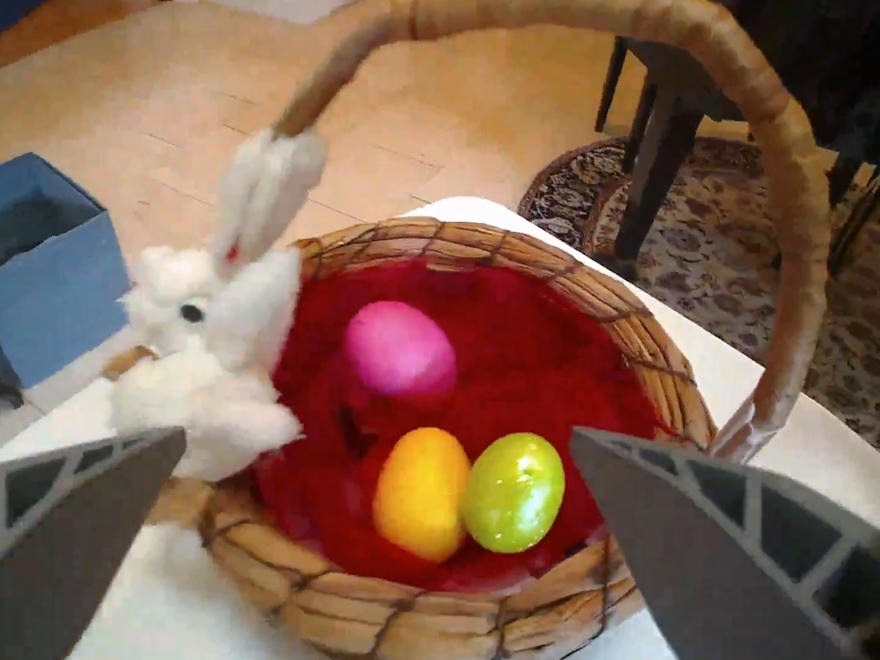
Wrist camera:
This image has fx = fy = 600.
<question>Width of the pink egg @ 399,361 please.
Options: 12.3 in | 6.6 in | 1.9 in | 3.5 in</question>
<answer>1.9 in</answer>
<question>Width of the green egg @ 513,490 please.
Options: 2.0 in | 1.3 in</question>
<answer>1.3 in</answer>
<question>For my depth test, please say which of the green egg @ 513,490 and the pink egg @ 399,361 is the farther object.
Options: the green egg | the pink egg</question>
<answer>the pink egg</answer>
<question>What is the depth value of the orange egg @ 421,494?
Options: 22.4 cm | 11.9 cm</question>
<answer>22.4 cm</answer>
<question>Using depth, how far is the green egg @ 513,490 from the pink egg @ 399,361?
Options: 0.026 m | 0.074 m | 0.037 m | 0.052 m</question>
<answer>0.074 m</answer>
